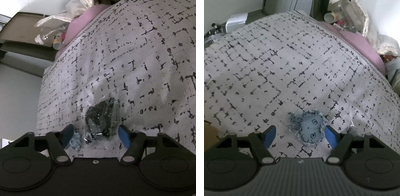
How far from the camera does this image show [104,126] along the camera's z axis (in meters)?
0.149

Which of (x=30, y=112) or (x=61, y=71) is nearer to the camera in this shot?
(x=61, y=71)

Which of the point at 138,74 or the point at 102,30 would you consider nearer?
the point at 138,74

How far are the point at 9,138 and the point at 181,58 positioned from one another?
58.29 inches

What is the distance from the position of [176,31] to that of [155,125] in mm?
133

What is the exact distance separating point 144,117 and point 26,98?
4.820 ft

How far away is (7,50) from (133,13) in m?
0.674

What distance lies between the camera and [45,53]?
1.854 feet

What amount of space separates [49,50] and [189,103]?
679 millimetres

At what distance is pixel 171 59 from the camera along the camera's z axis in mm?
112

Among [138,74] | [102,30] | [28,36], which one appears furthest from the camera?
[28,36]

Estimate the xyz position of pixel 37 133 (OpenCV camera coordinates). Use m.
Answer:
(-0.264, 0.156, 0.428)

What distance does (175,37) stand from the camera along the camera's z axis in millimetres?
109

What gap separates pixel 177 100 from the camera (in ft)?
0.330

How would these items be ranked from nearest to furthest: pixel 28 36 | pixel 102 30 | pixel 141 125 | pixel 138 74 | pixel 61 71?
pixel 141 125
pixel 138 74
pixel 102 30
pixel 61 71
pixel 28 36

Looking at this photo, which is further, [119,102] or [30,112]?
[30,112]

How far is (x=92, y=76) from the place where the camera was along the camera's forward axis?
0.768 feet

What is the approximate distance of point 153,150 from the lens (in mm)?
98

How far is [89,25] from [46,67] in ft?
3.780

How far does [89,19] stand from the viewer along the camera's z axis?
33.8 cm

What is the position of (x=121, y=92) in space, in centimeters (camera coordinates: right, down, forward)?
(3.4, -0.8, 16.5)

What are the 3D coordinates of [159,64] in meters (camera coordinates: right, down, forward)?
(0.078, -0.043, 0.124)

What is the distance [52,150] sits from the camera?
6.2cm
